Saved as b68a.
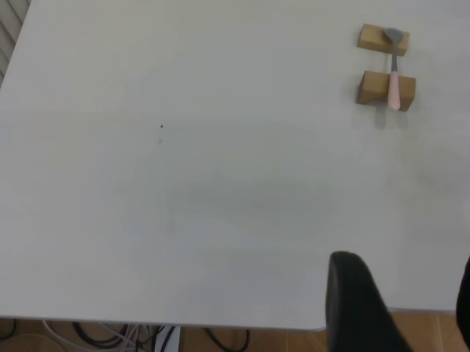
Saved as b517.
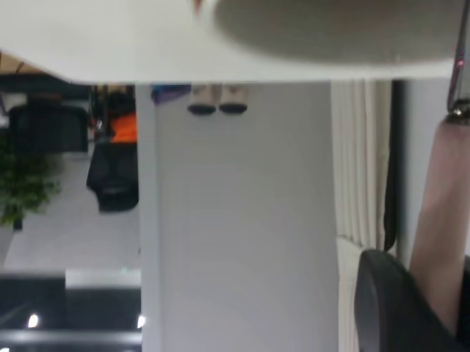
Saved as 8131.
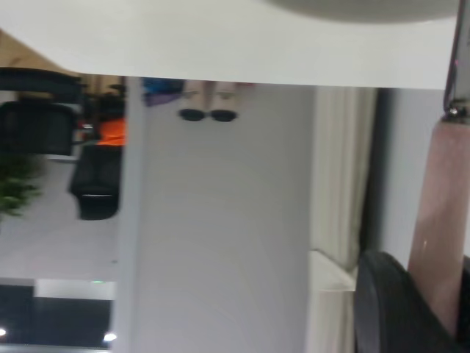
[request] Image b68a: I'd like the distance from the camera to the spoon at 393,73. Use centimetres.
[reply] 53 centimeters or so.
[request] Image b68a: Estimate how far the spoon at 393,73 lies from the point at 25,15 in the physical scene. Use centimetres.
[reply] roughly 50 centimeters
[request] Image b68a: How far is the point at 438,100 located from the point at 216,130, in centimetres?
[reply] Around 27 centimeters.
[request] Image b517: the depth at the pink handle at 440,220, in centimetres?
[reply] About 10 centimeters from the camera.
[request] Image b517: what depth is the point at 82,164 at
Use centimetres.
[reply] The point at 82,164 sits about 357 centimeters away.
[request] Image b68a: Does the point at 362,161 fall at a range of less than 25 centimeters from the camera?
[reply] no
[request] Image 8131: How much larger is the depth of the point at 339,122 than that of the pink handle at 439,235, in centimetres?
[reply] Just about 109 centimeters.
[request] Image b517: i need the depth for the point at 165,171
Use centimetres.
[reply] The camera is 144 centimeters from the point at 165,171.
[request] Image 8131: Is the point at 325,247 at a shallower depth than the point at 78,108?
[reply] yes
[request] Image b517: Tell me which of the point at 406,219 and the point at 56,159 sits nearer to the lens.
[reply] It looks like the point at 406,219 is nearer.
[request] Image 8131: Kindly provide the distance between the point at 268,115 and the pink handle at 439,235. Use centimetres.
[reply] Looks like 130 centimeters.
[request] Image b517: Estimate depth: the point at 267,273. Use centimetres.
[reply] The point at 267,273 sits about 140 centimeters away.
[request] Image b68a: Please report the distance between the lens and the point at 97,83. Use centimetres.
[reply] Depth: 56 centimeters.
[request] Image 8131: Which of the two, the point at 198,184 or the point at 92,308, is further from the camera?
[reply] The more distant is the point at 92,308.
